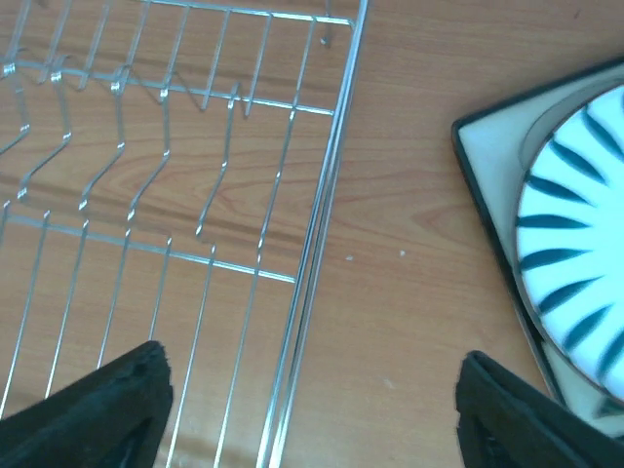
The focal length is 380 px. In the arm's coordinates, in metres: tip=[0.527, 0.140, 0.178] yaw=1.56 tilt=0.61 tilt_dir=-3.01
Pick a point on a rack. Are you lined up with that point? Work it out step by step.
Rack: at (40, 212)
Spot straight below the gripper: (343, 310)
Offset right in the image ≈ -0.227 m
Offset up in the image ≈ 0.072 m
Image right, in the arm's axes = (cos(yaw), sin(yaw)) = (cos(1.56), sin(1.56)) = (0.011, 1.000)
Image up, in the arm's axes = (-sin(yaw), cos(yaw)) = (-1.000, 0.011)
Move = offset right × image right + offset up × image up = -0.227 × (0.011, 1.000) + 0.072 × (-1.000, 0.011) = (-0.074, -0.226) m
Goal = tip + move = (0.527, 0.140) + (-0.074, -0.226) = (0.453, -0.086) m
Length of the move = √((-0.074)² + (-0.226)²) = 0.238 m
Lined up (within 0.02 m)? 0.238 ≥ 0.02, so no
